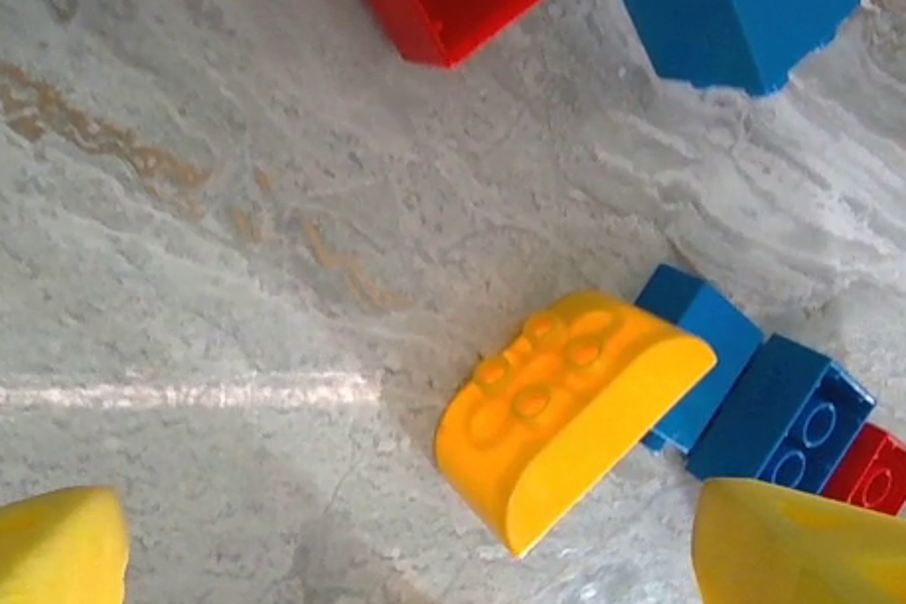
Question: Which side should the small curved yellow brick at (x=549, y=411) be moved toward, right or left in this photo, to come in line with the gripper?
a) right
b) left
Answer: b

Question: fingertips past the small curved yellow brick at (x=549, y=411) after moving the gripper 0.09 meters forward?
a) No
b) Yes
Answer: b

